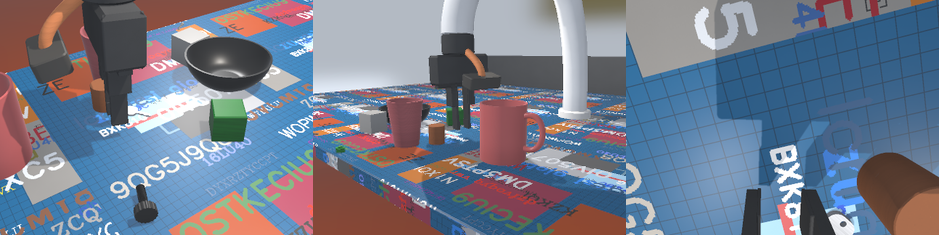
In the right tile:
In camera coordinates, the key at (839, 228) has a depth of 5in.
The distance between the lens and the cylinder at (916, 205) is 4in.
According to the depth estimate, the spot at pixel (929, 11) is 4in from the camera.
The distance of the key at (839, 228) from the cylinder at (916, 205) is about 2in.
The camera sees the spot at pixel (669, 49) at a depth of 4in.
